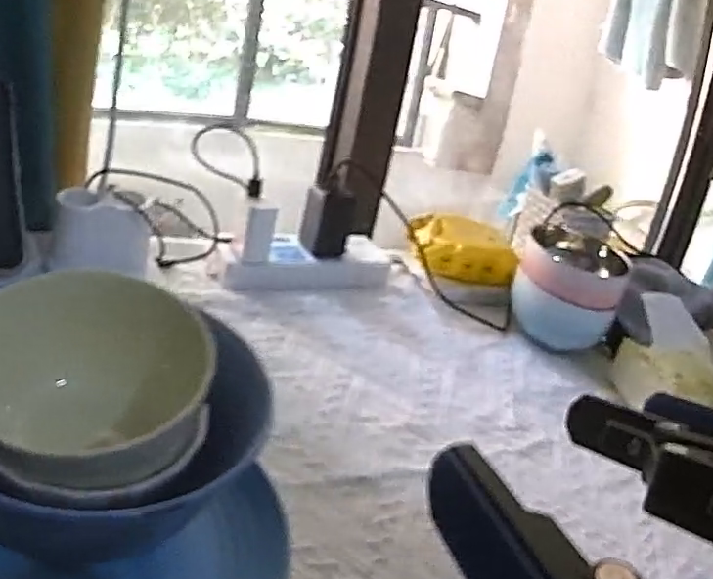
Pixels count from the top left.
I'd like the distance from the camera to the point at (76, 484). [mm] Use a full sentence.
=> The range from the camera to the point at (76, 484) is 196 mm.
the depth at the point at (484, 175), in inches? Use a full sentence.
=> The point at (484, 175) is at a depth of 99.0 in.
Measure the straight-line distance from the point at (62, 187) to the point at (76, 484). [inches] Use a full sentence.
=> The vector from the point at (62, 187) to the point at (76, 484) has a length of 15.8 in.
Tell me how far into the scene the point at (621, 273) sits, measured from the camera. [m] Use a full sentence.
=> The point at (621, 273) has a depth from the camera of 0.585 m.
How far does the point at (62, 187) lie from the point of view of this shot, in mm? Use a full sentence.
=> The estimated depth of the point at (62, 187) from the camera is 513 mm.
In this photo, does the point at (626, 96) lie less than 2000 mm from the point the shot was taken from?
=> No.
